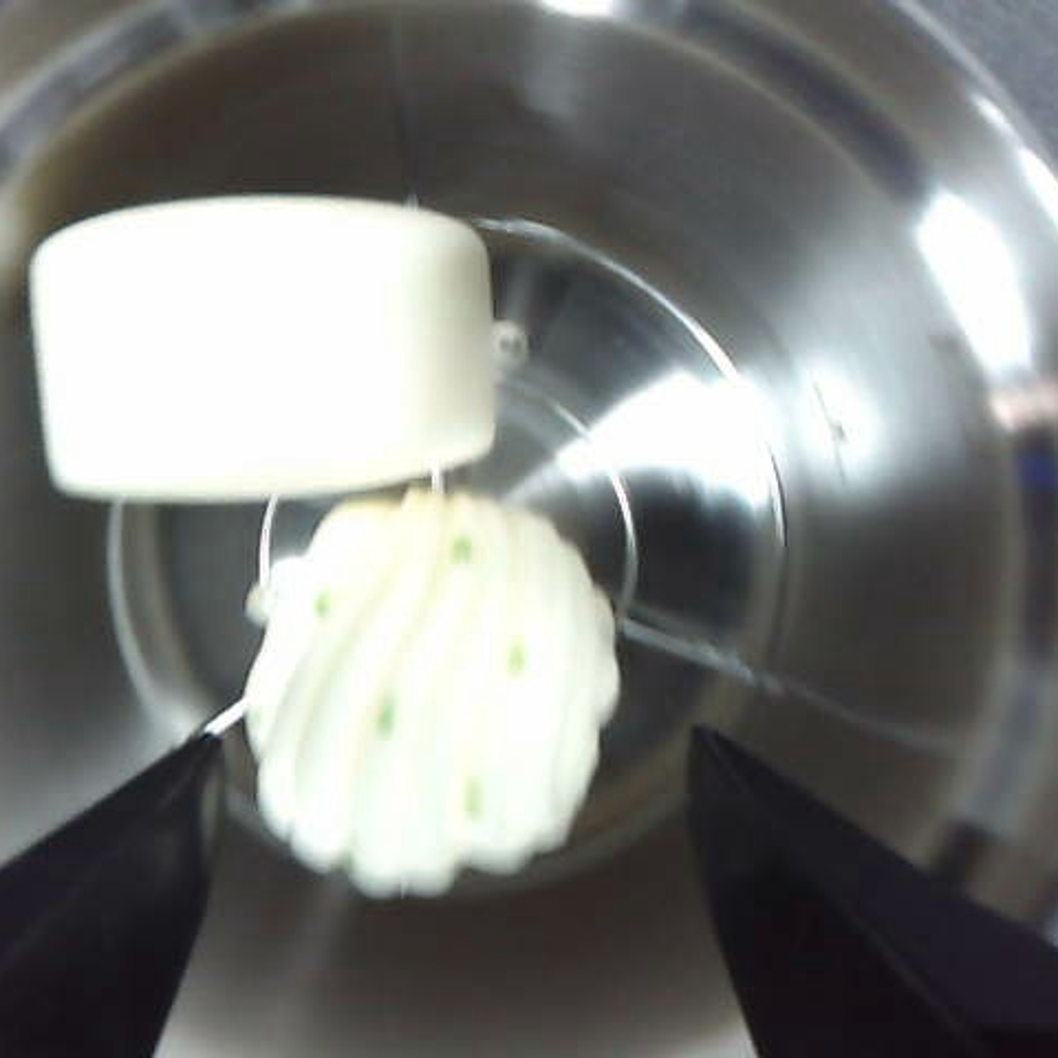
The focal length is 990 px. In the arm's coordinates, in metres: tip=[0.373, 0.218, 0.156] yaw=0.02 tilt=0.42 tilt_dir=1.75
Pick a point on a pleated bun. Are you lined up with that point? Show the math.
Pleated bun: at (433, 688)
Spot straight below the gripper: (463, 758)
Offset right in the picture ≈ -0.004 m
Offset up in the picture ≈ 0.009 m
Picture right, in the arm's axes = (cos(yaw), sin(yaw)) = (cos(0.02), sin(0.02)) = (1.000, 0.020)
Picture up, in the arm's axes = (-sin(yaw), cos(yaw)) = (-0.020, 1.000)
Move = offset right * picture right + offset up * picture up = -0.004 * (1.000, 0.020) + 0.009 * (-0.020, 1.000) = (-0.004, 0.009) m
Goal = tip + move = (0.373, 0.218) + (-0.004, 0.009) = (0.369, 0.227) m
Distance to move = sqrt((-0.004)^2 + 0.009^2) = 0.010 m
Lined up (within 0.02 m)? 0.010 < 0.02, so yes
